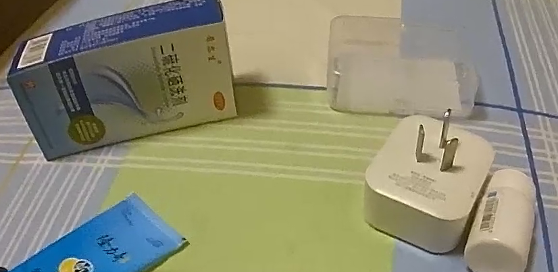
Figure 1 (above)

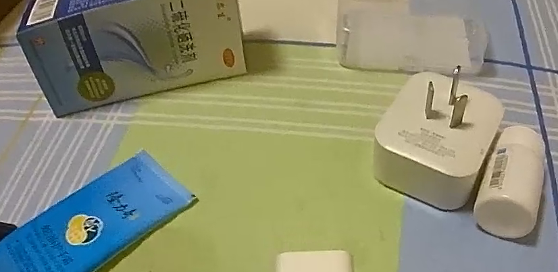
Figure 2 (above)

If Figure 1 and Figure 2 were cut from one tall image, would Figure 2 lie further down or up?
down

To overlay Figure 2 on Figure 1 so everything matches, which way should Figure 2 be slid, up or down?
down

